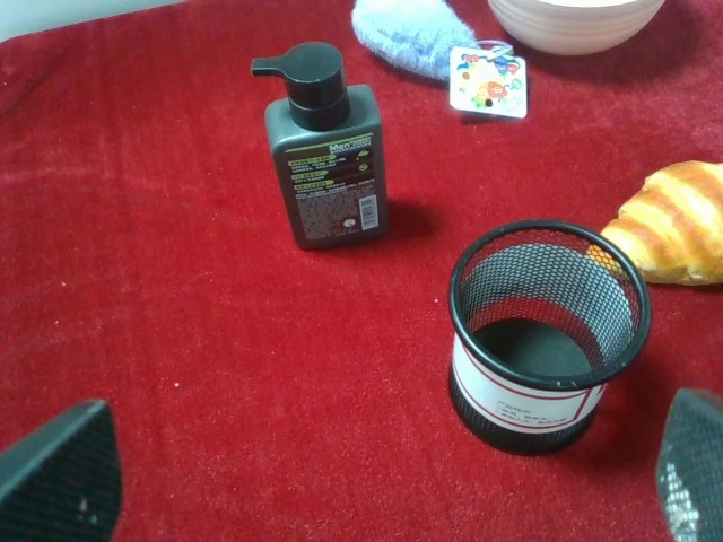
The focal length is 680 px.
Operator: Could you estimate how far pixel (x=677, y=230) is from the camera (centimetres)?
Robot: 40.4
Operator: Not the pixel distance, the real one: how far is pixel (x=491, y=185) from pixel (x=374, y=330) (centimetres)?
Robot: 14.4
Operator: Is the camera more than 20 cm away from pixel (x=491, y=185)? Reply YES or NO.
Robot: YES
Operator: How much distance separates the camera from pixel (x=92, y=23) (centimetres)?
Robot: 62.0
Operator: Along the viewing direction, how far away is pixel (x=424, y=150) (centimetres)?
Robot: 51.2
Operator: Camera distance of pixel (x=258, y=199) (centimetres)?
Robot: 49.2
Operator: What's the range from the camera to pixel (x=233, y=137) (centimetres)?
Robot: 52.9
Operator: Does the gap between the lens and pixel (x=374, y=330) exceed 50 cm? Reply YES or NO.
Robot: NO
